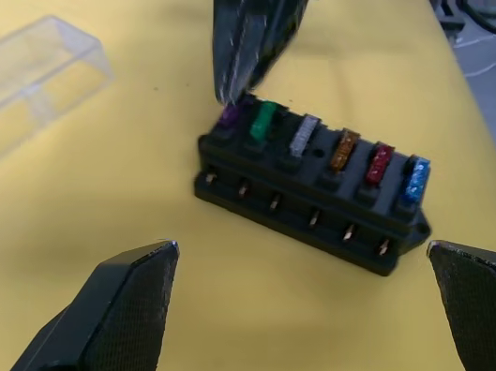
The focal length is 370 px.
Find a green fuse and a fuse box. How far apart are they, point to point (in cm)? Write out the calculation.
Green fuse: at (261, 126), depth ≈ 14.9 cm
Fuse box: at (338, 191), depth ≈ 14.6 cm
Gap in the image plane ≈ 4.0 cm
Depth gap = 14.9 − 14.6 = 0.3 cm
Total distance = √(gap in the image plane² + depth gap²) = √(4.0² + 0.3²) = 4.0 cm
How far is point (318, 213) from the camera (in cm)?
15.3
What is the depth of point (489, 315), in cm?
7.5
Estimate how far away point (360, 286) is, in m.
0.15
